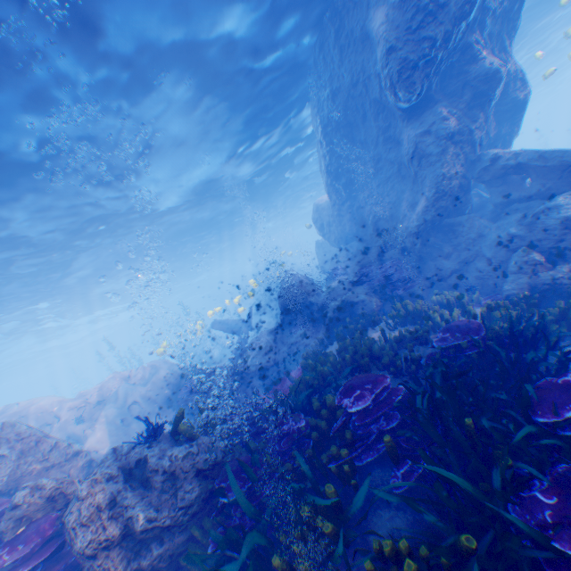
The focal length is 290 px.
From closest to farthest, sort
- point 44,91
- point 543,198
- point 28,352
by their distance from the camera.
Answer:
point 44,91 → point 543,198 → point 28,352

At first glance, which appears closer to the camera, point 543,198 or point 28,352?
point 543,198

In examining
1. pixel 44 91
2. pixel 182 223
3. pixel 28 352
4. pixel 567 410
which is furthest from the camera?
pixel 28 352

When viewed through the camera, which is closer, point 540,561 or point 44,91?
point 540,561

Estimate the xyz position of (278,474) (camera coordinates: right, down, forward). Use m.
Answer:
(-0.11, 3.13, 4.74)

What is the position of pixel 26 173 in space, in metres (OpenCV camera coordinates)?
(-9.76, -4.22, 10.75)

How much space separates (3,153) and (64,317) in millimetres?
30438

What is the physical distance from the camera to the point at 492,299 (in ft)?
29.5

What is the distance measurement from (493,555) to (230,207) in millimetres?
25806

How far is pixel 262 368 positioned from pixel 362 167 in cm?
1101

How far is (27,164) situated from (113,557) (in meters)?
12.5

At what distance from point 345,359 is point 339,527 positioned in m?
4.23

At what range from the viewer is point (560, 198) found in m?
8.55

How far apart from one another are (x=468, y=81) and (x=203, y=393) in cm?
1726

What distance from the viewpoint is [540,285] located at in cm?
809

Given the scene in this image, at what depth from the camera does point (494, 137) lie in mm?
12078

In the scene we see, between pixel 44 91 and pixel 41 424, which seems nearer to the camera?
pixel 44 91

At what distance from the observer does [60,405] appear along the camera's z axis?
1480 centimetres

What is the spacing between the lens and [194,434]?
210 inches

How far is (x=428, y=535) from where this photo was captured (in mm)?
3375

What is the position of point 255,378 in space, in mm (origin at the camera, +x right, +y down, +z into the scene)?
(-1623, 5064, 15508)

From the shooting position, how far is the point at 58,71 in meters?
7.95

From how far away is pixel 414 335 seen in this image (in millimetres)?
7980
